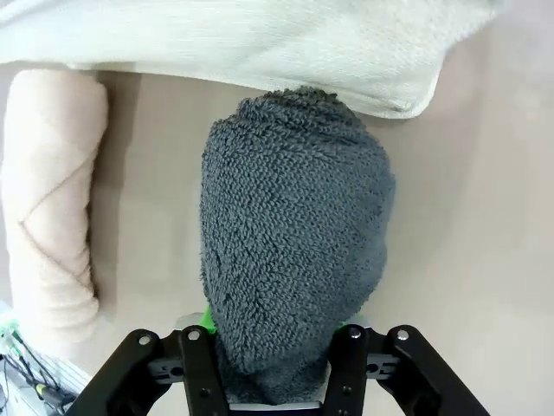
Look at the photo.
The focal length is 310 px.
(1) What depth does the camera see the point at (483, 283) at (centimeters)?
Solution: ~15.6 cm.
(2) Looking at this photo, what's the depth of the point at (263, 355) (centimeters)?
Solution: ~9.4 cm.
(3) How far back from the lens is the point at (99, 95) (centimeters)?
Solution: ~16.9 cm.
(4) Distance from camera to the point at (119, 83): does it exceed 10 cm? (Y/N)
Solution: Y.
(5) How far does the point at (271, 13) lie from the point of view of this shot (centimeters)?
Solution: ~6.7 cm.
